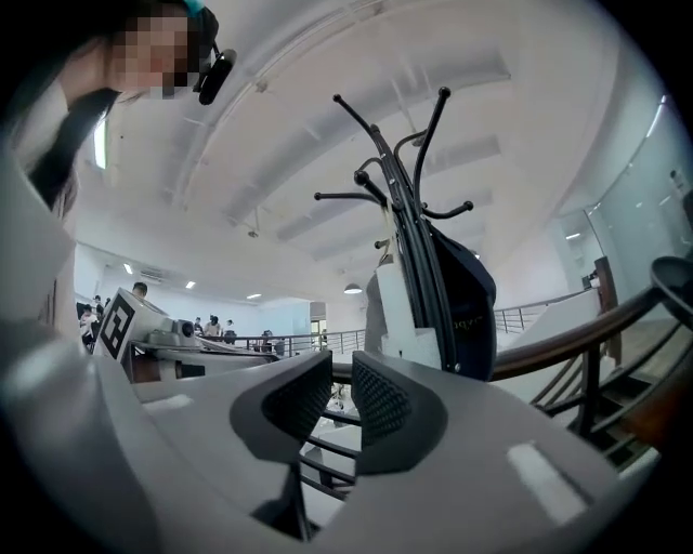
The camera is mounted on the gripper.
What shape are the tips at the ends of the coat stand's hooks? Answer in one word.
Round
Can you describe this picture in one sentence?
A fisheye view past two dark textured gripper jaws shows a black coat stand with dark fabric hanging on it beside a railing, in a bright white indoor space with people in the background.
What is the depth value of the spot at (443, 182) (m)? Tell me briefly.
About 2.63 meters from the camera.
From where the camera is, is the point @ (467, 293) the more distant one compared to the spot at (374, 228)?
No.
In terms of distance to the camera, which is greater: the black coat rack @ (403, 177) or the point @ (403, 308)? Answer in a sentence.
It's the black coat rack.
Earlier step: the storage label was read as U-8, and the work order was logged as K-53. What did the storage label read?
It read U-8.
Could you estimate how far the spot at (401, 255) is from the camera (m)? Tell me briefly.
Estimated at 0.29 meters.
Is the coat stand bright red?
No, the coat stand is black.
